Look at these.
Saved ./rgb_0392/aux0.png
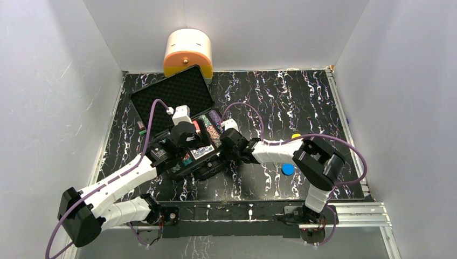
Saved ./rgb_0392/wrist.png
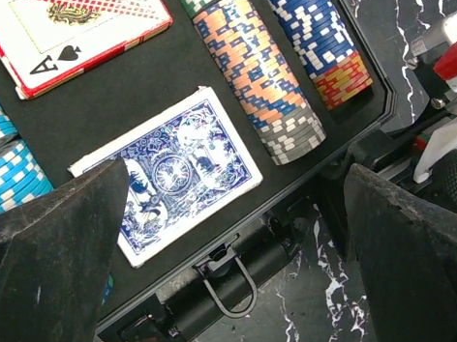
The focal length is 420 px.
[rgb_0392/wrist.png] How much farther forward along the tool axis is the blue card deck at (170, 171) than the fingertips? around 47 mm
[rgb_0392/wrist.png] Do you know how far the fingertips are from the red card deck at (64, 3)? around 143 mm
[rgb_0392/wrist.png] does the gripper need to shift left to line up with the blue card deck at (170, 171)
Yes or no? yes
